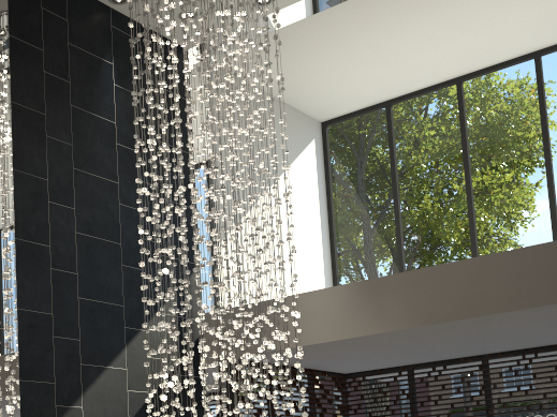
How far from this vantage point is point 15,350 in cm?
685

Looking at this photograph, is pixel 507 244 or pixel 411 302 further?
pixel 507 244

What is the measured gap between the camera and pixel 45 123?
305 inches

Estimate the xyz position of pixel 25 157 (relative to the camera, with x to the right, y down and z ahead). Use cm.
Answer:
(-202, -41, 745)

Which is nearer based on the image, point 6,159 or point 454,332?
point 6,159

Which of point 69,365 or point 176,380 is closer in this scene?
point 176,380

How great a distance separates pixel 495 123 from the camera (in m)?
10.6

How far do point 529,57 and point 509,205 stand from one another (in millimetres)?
1572

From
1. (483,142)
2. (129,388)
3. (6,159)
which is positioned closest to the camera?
(6,159)

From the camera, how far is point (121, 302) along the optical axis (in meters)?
7.99

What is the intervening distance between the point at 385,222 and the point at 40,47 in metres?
4.74

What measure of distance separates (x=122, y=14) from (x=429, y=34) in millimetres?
3105

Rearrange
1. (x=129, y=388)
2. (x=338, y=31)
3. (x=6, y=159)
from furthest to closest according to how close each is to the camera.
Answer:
(x=338, y=31) > (x=129, y=388) > (x=6, y=159)

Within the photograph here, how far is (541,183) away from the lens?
399 inches

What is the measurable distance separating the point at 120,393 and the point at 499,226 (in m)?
4.71

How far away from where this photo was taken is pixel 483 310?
7.70 m

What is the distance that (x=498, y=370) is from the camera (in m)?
9.89

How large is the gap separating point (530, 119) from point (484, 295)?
10.7ft

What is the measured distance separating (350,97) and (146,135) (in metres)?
3.17

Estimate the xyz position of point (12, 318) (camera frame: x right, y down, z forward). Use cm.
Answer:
(-203, 83, 691)

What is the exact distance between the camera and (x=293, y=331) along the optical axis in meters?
8.66

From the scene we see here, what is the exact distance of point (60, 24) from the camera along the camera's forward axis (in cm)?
820

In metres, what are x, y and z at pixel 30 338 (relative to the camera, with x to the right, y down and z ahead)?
(-1.92, 0.99, 7.01)
